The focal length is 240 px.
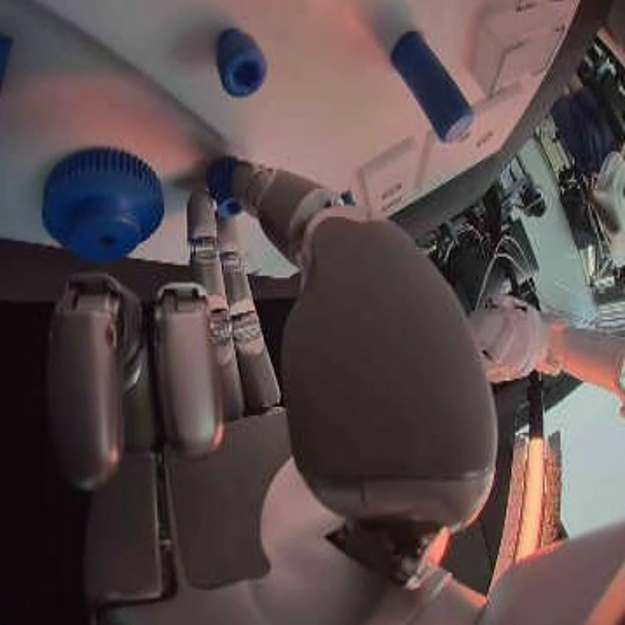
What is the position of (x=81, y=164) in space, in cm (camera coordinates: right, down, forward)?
(-8.9, -4.4, 5.5)

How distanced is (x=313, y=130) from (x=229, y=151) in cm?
4.4

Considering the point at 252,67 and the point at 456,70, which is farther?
the point at 456,70

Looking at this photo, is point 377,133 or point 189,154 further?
point 377,133

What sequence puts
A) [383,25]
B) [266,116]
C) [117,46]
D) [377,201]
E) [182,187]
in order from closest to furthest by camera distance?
[117,46] → [383,25] → [266,116] → [182,187] → [377,201]

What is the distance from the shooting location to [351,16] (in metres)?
0.05

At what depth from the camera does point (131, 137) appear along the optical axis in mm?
64

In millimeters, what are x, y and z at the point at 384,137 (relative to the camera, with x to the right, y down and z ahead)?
(53, -94, 140)

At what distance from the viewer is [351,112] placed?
0.10 metres

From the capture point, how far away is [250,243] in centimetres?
20.3

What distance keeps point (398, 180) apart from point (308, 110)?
145mm

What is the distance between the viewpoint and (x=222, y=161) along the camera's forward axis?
10.1 cm

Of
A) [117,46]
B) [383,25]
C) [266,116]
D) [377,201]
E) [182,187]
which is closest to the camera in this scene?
[117,46]

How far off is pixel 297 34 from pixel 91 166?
0.09 m

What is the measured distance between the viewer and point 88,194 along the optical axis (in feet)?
0.20

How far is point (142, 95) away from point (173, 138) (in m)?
0.02

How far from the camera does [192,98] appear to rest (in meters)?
0.06

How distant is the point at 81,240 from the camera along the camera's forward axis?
7.0 centimetres

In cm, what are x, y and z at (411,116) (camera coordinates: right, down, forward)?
(6.8, -9.9, 12.5)

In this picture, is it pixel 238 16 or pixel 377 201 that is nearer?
pixel 238 16

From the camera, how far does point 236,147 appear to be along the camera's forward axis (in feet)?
0.32

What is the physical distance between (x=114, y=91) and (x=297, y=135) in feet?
0.28

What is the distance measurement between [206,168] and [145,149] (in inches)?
1.36
